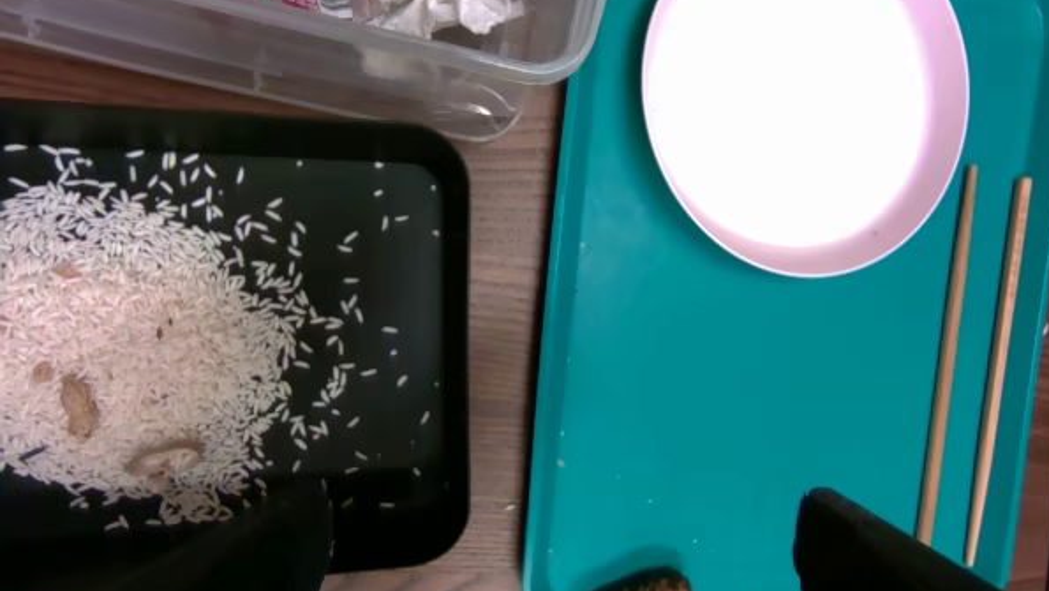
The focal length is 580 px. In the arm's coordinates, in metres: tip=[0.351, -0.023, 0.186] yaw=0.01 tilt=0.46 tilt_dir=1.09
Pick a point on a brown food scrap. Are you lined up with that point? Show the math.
Brown food scrap: pixel (76, 396)
Where the gripper would land: (476, 353)
Error right in the picture: about -0.167 m
Error up in the picture: about -0.012 m
Picture right, in the arm's axes = (cos(yaw), sin(yaw)) = (cos(0.01), sin(0.01)) = (1.000, 0.010)
Picture up, in the arm's axes = (-sin(yaw), cos(yaw)) = (-0.010, 1.000)
Move = error right * picture right + error up * picture up = -0.167 * (1.000, 0.010) + (-0.012) * (-0.010, 1.000) = (-0.167, -0.014) m
Goal = tip + move = (0.351, -0.023) + (-0.167, -0.014) = (0.184, -0.037) m
Length of the move = sqrt((-0.167)^2 + (-0.014)^2) = 0.168 m
Lined up (within 0.02 m)? 0.168 >= 0.02, so no
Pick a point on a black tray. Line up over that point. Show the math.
Black tray: pixel (60, 554)
Where the gripper would land: (476, 353)
Error right in the picture: about -0.176 m
Error up in the picture: about -0.081 m
Picture right, in the arm's axes = (cos(yaw), sin(yaw)) = (cos(0.01), sin(0.01)) = (1.000, 0.010)
Picture up, in the arm's axes = (-sin(yaw), cos(yaw)) = (-0.010, 1.000)
Move = error right * picture right + error up * picture up = -0.176 * (1.000, 0.010) + (-0.081) * (-0.010, 1.000) = (-0.175, -0.083) m
Goal = tip + move = (0.351, -0.023) + (-0.175, -0.083) = (0.176, -0.106) m
Length of the move = sqrt((-0.175)^2 + (-0.083)^2) = 0.194 m
Lined up before the move (within 0.02 m)? 0.194 >= 0.02, so no
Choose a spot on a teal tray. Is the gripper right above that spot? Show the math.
Teal tray: pixel (734, 390)
Where the gripper would land: (476, 353)
Error right in the picture: about 0.140 m
Error up in the picture: about -0.023 m
Picture right, in the arm's axes = (cos(yaw), sin(yaw)) = (cos(0.01), sin(0.01)) = (1.000, 0.010)
Picture up, in the arm's axes = (-sin(yaw), cos(yaw)) = (-0.010, 1.000)
Move = error right * picture right + error up * picture up = 0.140 * (1.000, 0.010) + (-0.023) * (-0.010, 1.000) = (0.140, -0.022) m
Goal = tip + move = (0.351, -0.023) + (0.140, -0.022) = (0.491, -0.045) m
Length of the move = sqrt(0.140^2 + (-0.022)^2) = 0.142 m
Lined up (within 0.02 m)? 0.142 >= 0.02, so no
